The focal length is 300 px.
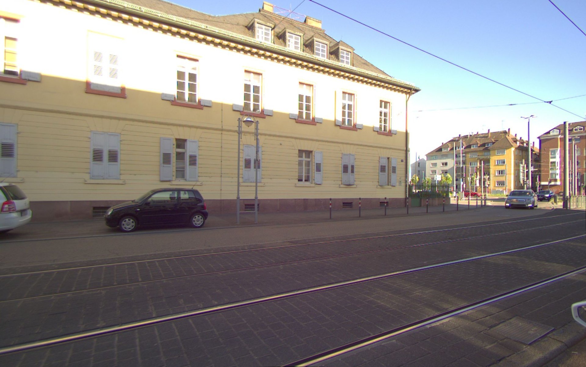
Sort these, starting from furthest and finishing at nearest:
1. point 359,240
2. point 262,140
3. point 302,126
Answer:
point 302,126 → point 262,140 → point 359,240

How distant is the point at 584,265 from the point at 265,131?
1440cm

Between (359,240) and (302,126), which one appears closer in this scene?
(359,240)

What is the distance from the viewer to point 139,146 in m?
14.1

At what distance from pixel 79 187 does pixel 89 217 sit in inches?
52.0

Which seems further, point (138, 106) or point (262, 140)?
point (262, 140)

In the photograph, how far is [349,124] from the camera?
21.0 meters

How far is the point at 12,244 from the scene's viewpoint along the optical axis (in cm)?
791

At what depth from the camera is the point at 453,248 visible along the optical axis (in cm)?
694

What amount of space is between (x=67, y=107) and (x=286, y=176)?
430 inches

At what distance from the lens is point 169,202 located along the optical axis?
11.1 m

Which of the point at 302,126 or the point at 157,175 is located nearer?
the point at 157,175

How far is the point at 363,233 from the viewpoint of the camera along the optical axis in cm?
936

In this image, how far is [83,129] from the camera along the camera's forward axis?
1303 centimetres

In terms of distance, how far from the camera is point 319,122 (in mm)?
19416

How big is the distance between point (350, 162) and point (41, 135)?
16.4 metres

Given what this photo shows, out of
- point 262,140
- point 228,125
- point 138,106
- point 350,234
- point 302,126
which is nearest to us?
point 350,234

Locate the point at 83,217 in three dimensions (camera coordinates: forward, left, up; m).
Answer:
(12.99, 9.14, -1.32)

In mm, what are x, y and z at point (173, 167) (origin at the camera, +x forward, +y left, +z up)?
(15018, 6071, 873)

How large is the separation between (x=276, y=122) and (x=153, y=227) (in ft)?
30.8

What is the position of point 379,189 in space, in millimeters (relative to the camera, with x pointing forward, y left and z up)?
(22171, -6222, -261)

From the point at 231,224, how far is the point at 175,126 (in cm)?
626

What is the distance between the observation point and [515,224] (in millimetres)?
12067
